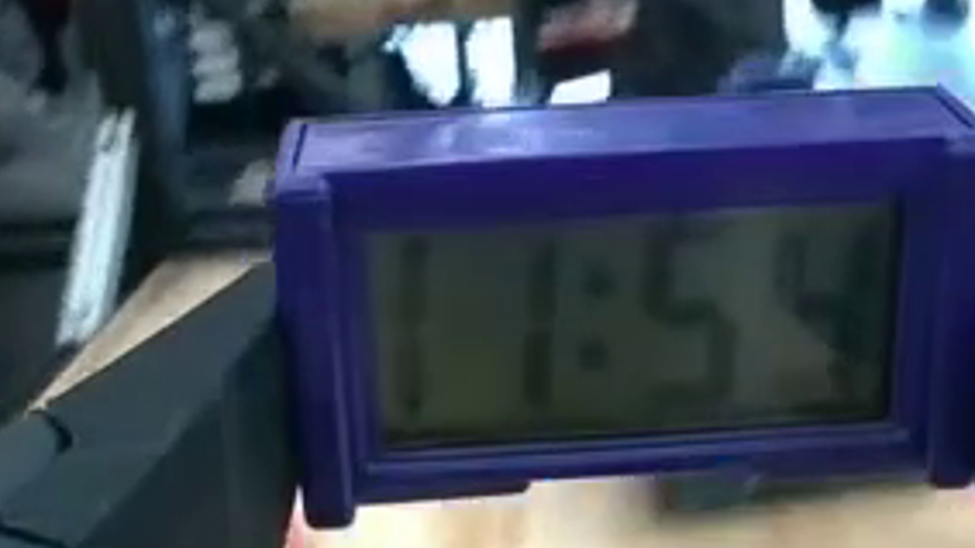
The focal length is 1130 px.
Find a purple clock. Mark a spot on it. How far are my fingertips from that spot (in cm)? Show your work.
Where the fingertips would meet: pixel (654, 321), depth ≈ 10.9 cm
Purple clock: pixel (635, 339), depth ≈ 9.9 cm
Ahead = object depth − fingertip depth = 9.9 − 10.9 = -1.0 cm
Right of the fingertips ≈ -0.3 cm
Down from the fingertips ≈ 0.0 cm
Total distance = √(ahead² + right² + down²) = √((-1.0)² + (-0.3)² + 0.0²) = 1.0 cm
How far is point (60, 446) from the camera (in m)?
0.068
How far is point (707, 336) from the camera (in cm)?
10.0
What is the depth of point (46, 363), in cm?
66.7
